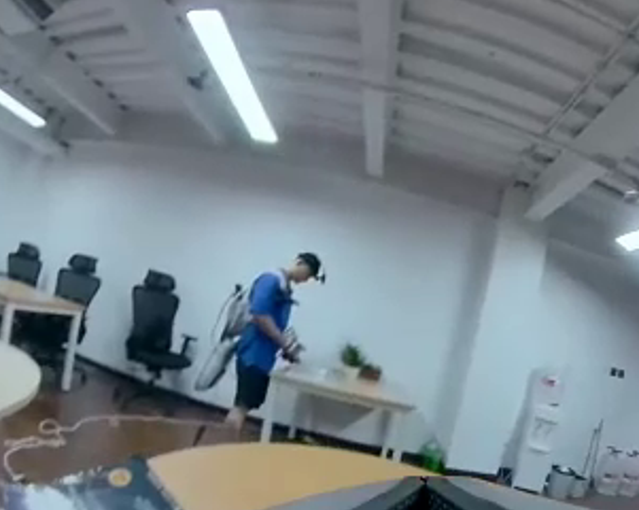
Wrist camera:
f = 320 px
Checking the point at [442, 79] against the point at [546, 358], the one with less depth is the point at [442, 79].
The depth of the point at [124, 334] is 3.52 m.
In this image, the depth of the point at [446, 375] is roughly 2.75 m.
The direct distance between the point at [124, 334] and the point at [151, 226] works out to 1.22 m.
